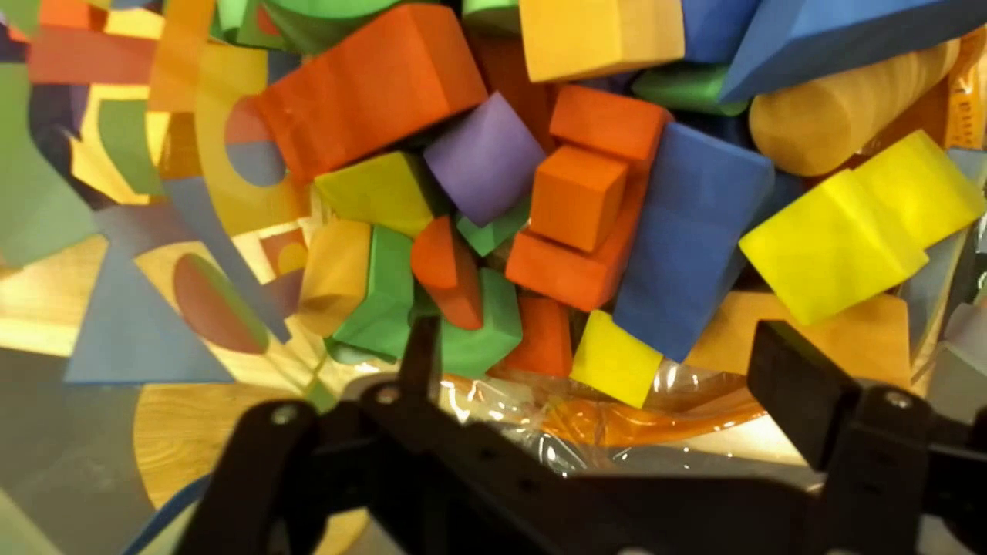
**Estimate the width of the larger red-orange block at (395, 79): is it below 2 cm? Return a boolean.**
false

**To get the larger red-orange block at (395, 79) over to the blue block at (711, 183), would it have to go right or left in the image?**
right

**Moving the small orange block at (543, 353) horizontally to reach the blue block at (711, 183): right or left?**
right

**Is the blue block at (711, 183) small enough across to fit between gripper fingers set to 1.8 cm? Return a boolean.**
false

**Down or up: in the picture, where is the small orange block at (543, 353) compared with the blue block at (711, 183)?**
down

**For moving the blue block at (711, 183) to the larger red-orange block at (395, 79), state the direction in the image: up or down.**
up

